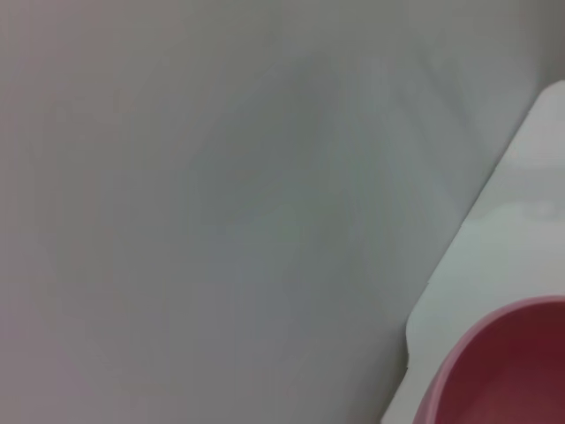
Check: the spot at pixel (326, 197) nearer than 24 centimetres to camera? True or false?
False.
